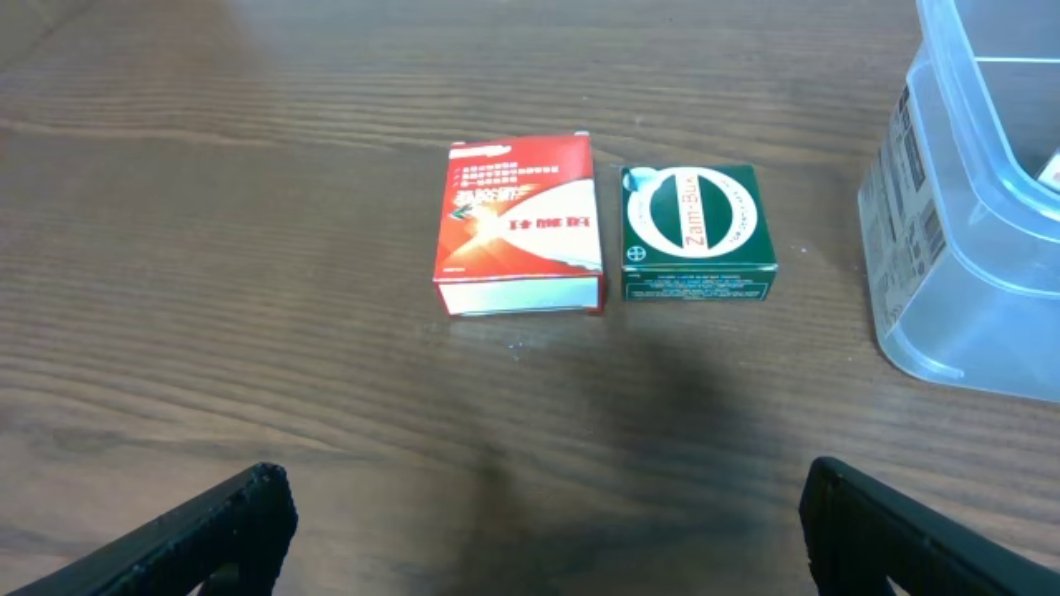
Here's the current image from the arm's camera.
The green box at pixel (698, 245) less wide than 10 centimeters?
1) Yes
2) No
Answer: 1) Yes
